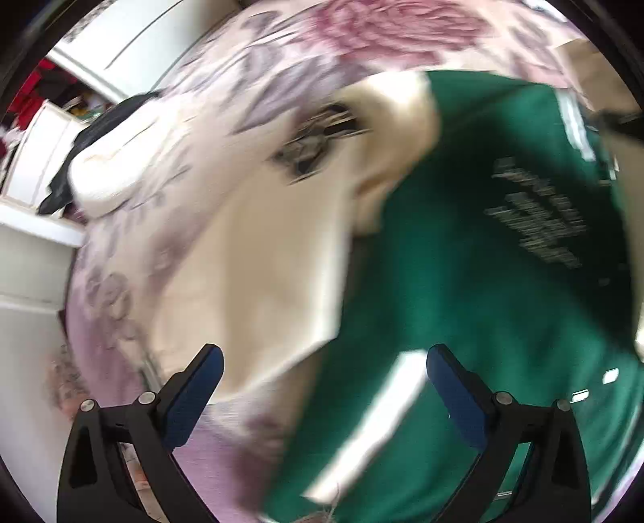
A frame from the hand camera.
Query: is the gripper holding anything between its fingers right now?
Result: no, the space between its fingers has nothing gripped in it.
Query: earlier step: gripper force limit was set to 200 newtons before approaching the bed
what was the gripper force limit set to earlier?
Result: it was set to 200 newtons.
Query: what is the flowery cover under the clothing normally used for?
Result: covering a bed
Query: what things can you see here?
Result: there's a green and cream garment with white lettering, a floral bedspread, some white furniture and two dark gripper fingers.
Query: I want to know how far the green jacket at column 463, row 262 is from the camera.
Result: 16.5 cm
